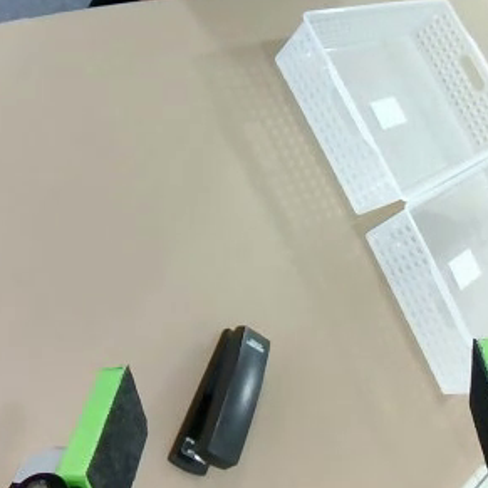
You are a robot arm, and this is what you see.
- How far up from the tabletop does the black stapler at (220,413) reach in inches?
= 2.2
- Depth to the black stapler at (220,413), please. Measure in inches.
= 16.3
